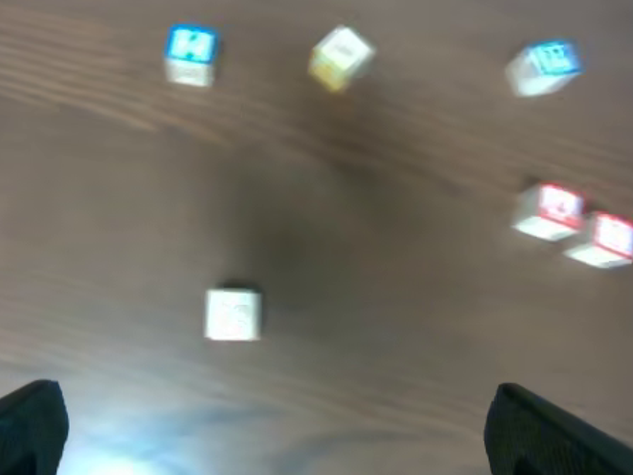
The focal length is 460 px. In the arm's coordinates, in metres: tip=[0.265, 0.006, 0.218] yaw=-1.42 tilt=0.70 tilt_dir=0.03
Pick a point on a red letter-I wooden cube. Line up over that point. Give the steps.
Red letter-I wooden cube: pixel (606, 241)
Going straight down, the gripper lands at: (236, 370)
Gap right in the picture ≈ 0.265 m
Gap up in the picture ≈ 0.091 m
Picture right, in the arm's axes = (cos(yaw), sin(yaw)) = (cos(-1.42), sin(-1.42)) = (0.150, -0.989)
Picture up, in the arm's axes = (-sin(yaw), cos(yaw)) = (0.989, 0.150)
Move = gap right × picture right + gap up × picture up = 0.265 × (0.150, -0.989) + 0.091 × (0.989, 0.150) = (0.130, -0.248) m
Target = tip + move = (0.265, 0.006) + (0.130, -0.248) = (0.395, -0.242) m
Distance to move = √(0.130² + (-0.248)²) = 0.280 m
Already lined up (within 0.02 m)? 0.280 ≥ 0.02, so no
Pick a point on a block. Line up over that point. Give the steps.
Block: pixel (544, 67)
Going straight down, the gripper lands at: (236, 370)
Gap right in the picture ≈ 0.236 m
Gap up in the picture ≈ 0.232 m
Picture right, in the arm's axes = (cos(yaw), sin(yaw)) = (cos(-1.42), sin(-1.42)) = (0.150, -0.989)
Picture up, in the arm's axes = (-sin(yaw), cos(yaw)) = (0.989, 0.150)
Move = gap right × picture right + gap up × picture up = 0.236 × (0.150, -0.989) + 0.232 × (0.989, 0.150) = (0.265, -0.199) m
Target = tip + move = (0.265, 0.006) + (0.265, -0.199) = (0.530, -0.193) m
Distance to move = √(0.265² + (-0.199)²) = 0.331 m
Already lined up (within 0.02 m)? 0.331 ≥ 0.02, so no
